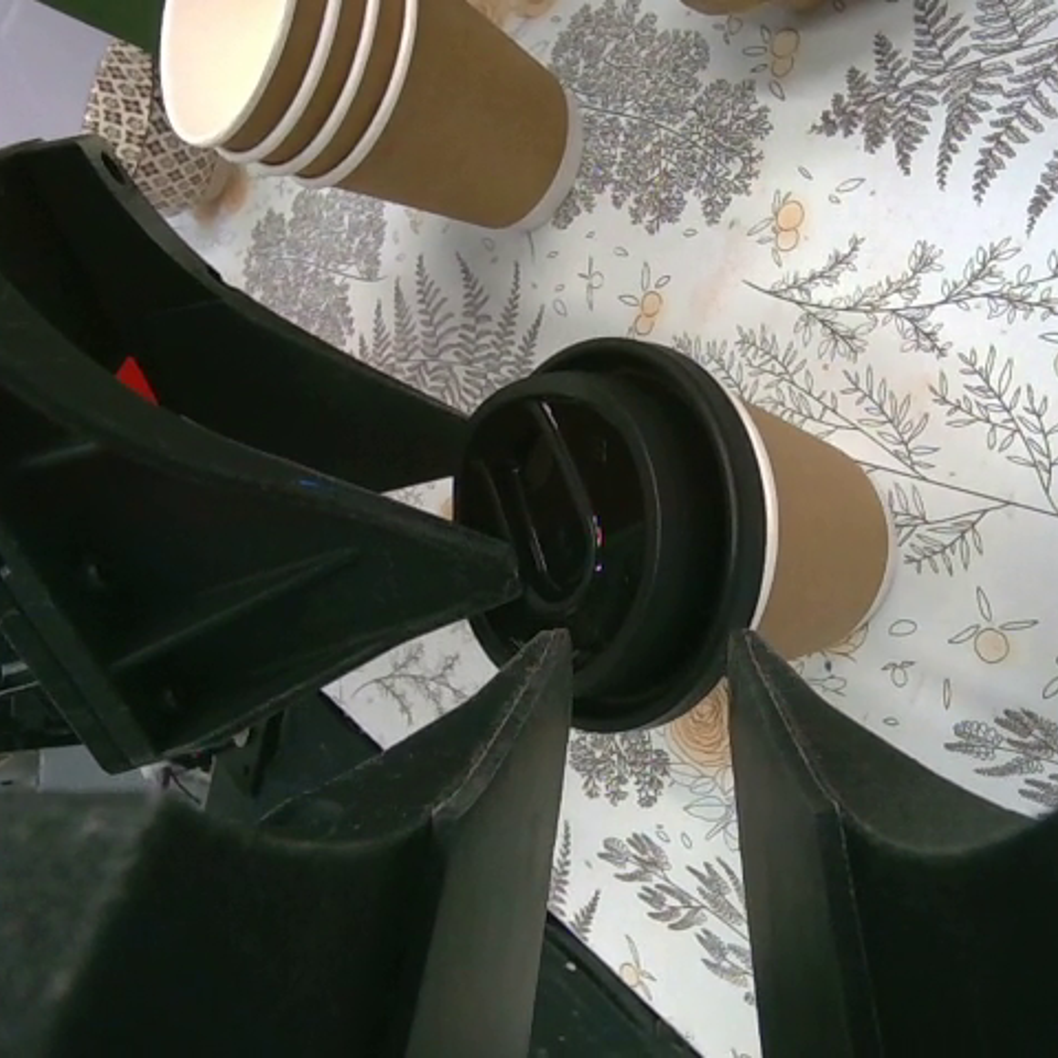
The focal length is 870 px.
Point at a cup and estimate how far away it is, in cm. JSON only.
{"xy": [470, 142], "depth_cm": 30.7}
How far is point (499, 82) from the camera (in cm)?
30.7
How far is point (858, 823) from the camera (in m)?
0.069
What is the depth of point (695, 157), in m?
0.309
